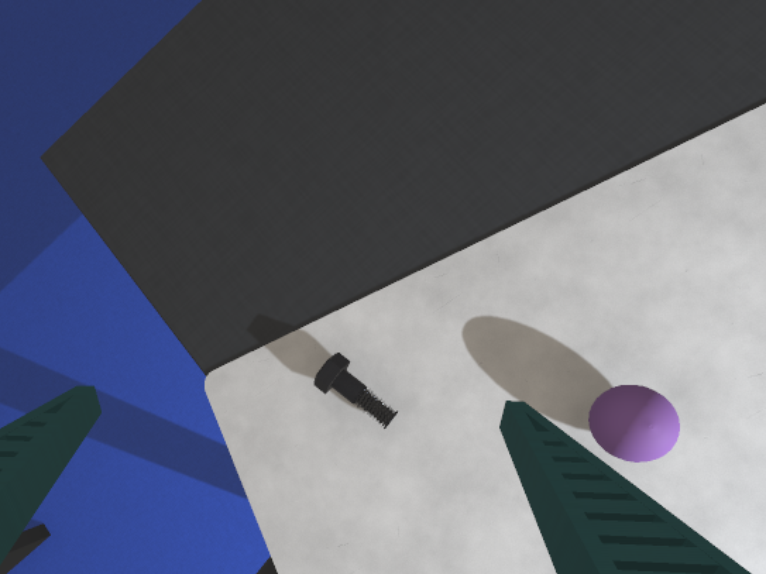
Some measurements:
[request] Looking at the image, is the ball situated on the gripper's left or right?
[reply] right
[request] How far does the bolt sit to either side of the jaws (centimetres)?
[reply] right: 2.0
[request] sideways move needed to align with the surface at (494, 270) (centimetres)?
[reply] right: 14.1
